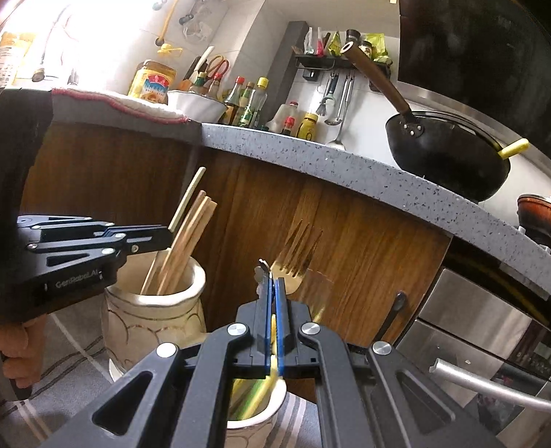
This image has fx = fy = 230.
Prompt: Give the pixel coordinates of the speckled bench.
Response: 346,167

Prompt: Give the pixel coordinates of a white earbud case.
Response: white earbud case not visible

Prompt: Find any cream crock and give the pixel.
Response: 152,320

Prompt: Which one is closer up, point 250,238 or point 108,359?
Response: point 108,359

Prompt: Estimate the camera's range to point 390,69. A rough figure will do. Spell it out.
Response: six hundred fifty-six millimetres

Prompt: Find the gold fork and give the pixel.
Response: 295,253

